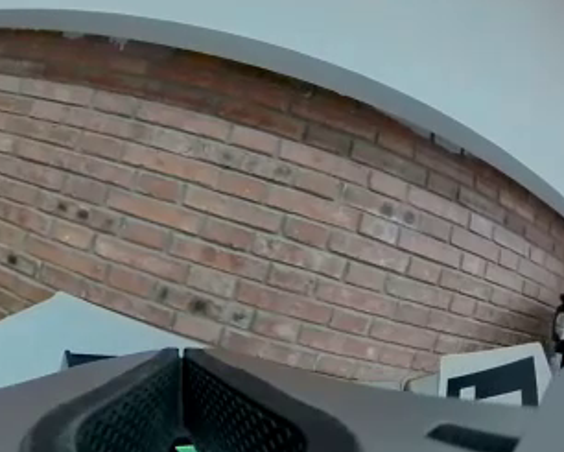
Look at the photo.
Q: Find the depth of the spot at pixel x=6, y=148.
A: 464 mm
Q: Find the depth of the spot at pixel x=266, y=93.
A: 651 mm
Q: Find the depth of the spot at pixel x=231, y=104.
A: 628 mm
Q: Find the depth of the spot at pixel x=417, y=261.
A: 762 mm
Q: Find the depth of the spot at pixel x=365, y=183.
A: 719 mm
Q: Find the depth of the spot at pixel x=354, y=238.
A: 711 mm
